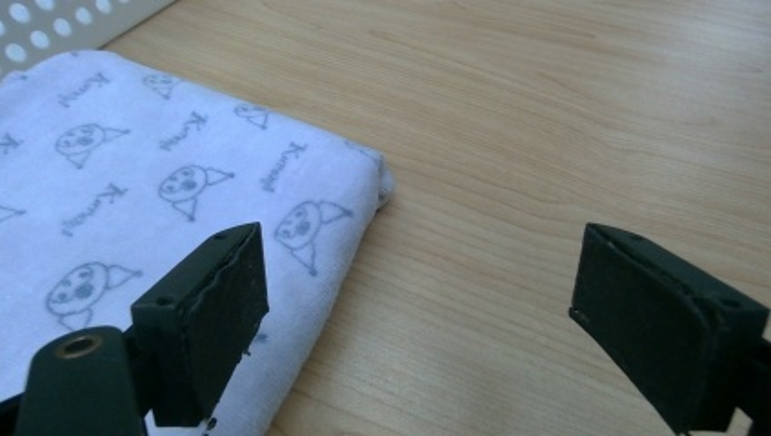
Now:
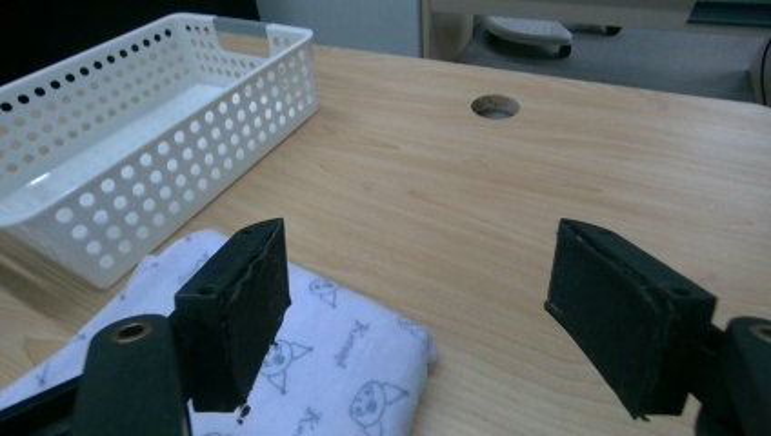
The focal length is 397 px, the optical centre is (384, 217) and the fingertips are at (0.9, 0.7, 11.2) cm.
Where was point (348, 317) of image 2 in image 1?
[280, 138]
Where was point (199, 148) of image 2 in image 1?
out of view
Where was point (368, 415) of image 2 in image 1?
[298, 236]
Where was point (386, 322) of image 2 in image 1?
[329, 141]
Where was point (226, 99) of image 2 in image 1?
out of view
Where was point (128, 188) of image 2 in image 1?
out of view
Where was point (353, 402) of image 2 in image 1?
[280, 225]
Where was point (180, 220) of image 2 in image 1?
[77, 46]
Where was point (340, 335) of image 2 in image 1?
[270, 156]
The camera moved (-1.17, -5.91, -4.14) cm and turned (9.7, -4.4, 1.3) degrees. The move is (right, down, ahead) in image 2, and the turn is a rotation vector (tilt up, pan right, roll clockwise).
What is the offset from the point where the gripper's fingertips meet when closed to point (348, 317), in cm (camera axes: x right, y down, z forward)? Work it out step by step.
In image 1: (280, 138)
Lens distortion: small
Without the rotation = (280, 138) rotated by (-9.7, 4.4, -1.3) degrees = (313, 209)
Parallax in y = 209 - 317 = -108 px
Pixels from centre = 209 - 217 = -8 px
Depth = (focal length * move down - pixels from centre * move ahead) / parallax = (397 * (-5.91) - (-8) * (-4.14)) / (-108) = (-2346.27 - 33.12) / (-108) = -2379.39 / (-108) = 22.0 cm
Right of the camera = (x - centre x) * depth / focal length = (348 - 384) * 22.0 / 397 = -2.0 cm
Down from the camera = (y - centre y) * depth / focal length = (317 - 217) * 22.0 / 397 = 5.5 cm
Offset = (right, down, depth) - fingertips = (-2.0, 5.5, 22.0) - (0.9, 0.7, 11.2) = (-2.9, 4.8, 10.8) cm
Between the fingers? no
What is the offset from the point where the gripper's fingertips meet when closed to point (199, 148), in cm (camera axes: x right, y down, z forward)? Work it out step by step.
In image 1: out of view, so can't triangulate
Depth: about 30.7 cm
Right of the camera: about -14.5 cm
Down from the camera: about -5.4 cm
Offset = (right, down, depth) - fingertips = (-14.5, -5.4, 30.7) - (0.9, 0.7, 11.2) = (-15.4, -6.1, 19.5) cm
Between the fingers? no
